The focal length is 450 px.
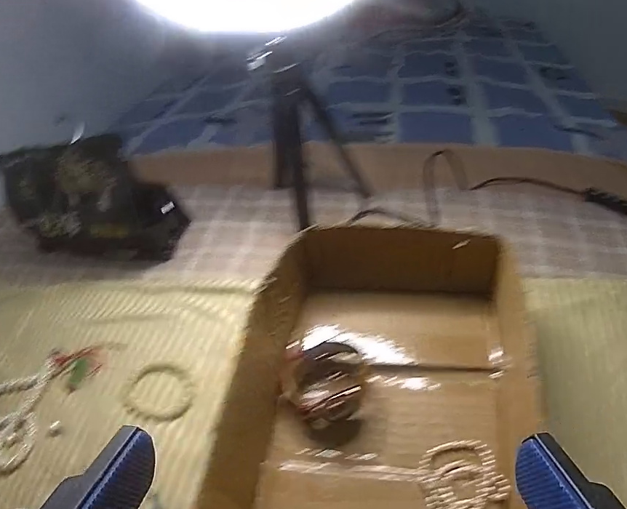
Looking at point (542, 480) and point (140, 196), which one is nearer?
point (542, 480)

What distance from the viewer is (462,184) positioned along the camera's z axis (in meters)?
0.491

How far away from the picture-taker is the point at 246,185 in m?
0.547

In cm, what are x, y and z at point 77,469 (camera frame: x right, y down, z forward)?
(-18.7, 16.1, 28.4)

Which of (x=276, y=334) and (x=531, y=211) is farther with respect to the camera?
(x=531, y=211)

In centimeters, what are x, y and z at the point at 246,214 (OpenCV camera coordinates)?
(-7.5, -4.5, 50.0)

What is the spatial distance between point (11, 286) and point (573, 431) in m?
0.600

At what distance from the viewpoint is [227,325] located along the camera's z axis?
373 mm

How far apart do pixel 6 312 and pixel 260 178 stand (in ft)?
1.153

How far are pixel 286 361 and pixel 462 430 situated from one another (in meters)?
0.137

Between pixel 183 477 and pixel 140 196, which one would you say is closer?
pixel 183 477

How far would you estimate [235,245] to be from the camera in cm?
46.0

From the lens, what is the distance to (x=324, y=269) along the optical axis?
1.227ft

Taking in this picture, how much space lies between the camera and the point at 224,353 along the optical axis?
0.354m

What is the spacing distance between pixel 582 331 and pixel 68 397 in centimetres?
44.1

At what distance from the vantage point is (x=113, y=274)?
455mm

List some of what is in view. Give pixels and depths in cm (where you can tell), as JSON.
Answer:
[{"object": "cardboard box", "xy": [510, 305], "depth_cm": 29.4}, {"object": "bead string", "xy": [462, 487]}]

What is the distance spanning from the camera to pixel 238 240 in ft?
1.529
